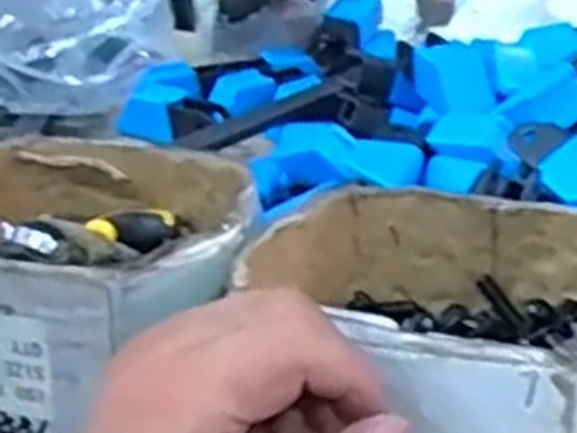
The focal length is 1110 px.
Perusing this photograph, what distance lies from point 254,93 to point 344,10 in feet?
0.42

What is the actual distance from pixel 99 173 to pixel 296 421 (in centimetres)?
22.6

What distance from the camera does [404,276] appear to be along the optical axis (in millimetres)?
509

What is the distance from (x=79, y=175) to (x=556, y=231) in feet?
0.80

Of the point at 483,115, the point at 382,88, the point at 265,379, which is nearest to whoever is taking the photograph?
the point at 265,379

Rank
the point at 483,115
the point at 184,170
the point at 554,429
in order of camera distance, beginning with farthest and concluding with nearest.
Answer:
the point at 483,115 → the point at 184,170 → the point at 554,429

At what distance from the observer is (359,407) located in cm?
35.0

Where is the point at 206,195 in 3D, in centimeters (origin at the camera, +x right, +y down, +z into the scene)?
(-4.1, -1.0, 55.2)

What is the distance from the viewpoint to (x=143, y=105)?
0.80m

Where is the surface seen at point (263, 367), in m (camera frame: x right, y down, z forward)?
(-0.007, 0.045, 0.327)

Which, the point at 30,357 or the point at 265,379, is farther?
the point at 30,357

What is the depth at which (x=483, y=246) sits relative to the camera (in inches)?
19.21

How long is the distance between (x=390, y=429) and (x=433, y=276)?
0.17m

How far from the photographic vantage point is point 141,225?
550 mm

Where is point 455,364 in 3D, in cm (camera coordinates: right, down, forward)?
(5.6, 4.9, 36.8)

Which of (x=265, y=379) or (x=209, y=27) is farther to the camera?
(x=209, y=27)

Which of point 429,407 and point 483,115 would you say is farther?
point 483,115

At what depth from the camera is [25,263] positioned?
16.97 inches

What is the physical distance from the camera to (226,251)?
0.46 metres

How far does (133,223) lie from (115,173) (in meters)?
0.03

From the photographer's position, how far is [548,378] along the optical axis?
357 mm

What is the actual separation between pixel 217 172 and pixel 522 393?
0.744 feet

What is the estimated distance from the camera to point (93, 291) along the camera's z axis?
427 mm
